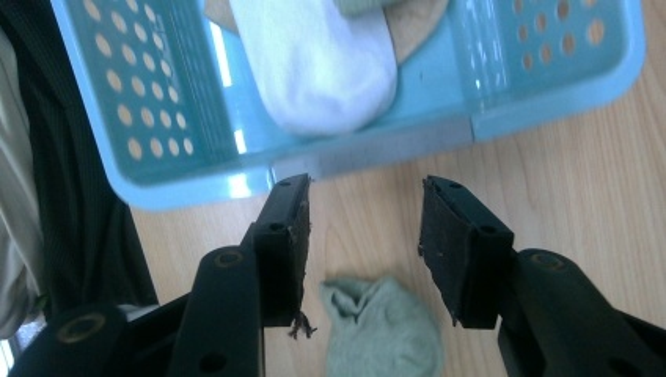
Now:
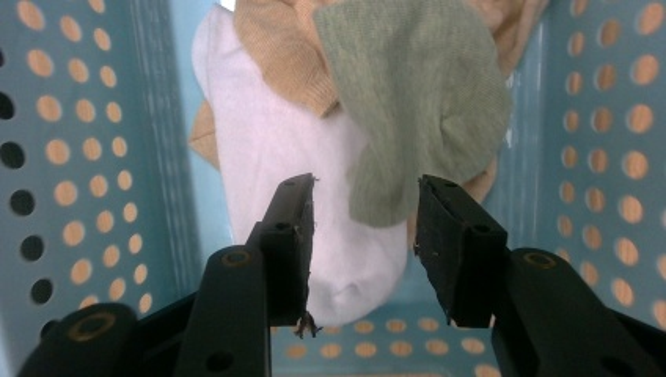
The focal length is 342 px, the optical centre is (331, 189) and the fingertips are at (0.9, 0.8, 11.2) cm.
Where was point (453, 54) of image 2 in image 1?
out of view
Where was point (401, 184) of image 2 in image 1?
out of view
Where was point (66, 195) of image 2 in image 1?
[104, 48]
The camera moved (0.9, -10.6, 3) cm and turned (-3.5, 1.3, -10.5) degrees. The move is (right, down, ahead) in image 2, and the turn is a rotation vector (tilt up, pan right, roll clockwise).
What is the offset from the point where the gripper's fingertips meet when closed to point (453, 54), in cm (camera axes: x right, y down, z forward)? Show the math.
In image 1: out of view, so can't triangulate
Depth by eye: about 11.8 cm
Right of the camera = (x - centre x) * depth / focal length = (453 - 331) * 11.8 / 342 = 4.2 cm
Down from the camera = (y - centre y) * depth / focal length = (54 - 189) * 11.8 / 342 = -4.7 cm
From the fingertips = (right, down, depth) - fingertips = (4.2, -4.7, 11.8) - (0.9, 0.8, 11.2) = (3.3, -5.5, 0.6) cm
Between the fingers? no
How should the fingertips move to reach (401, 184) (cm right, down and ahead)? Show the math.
In image 1: out of view, so can't triangulate
Depth by eye: about 11.8 cm
Right of the camera = (x - centre x) * depth / focal length = (401 - 331) * 11.8 / 342 = 2.4 cm
Down from the camera = (y - centre y) * depth / focal length = (184 - 189) * 11.8 / 342 = -0.2 cm
From the fingertips = (right, down, depth) - fingertips = (2.4, -0.2, 11.8) - (0.9, 0.8, 11.2) = (1.5, -1.0, 0.6) cm
Between the fingers? maybe
